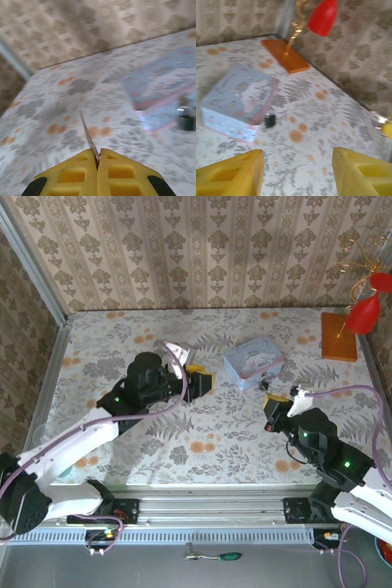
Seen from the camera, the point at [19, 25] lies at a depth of 721 mm.
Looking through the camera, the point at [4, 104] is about 813 mm away.
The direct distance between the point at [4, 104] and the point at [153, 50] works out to 745 mm.
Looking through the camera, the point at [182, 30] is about 554 mm away.
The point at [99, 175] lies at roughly 64 mm from the camera.
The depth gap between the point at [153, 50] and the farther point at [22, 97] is 214 mm.
